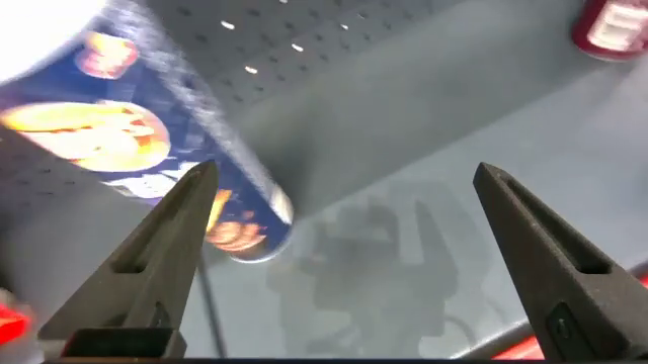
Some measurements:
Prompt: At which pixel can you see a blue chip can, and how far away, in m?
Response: (x=123, y=142), 0.14 m

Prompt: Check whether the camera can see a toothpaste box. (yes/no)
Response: No

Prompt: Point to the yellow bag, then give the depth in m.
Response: I can't see the yellow bag here.

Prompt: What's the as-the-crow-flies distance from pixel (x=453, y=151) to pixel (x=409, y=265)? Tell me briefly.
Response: Going straight from pixel (x=453, y=151) to pixel (x=409, y=265) covers 0.11 m.

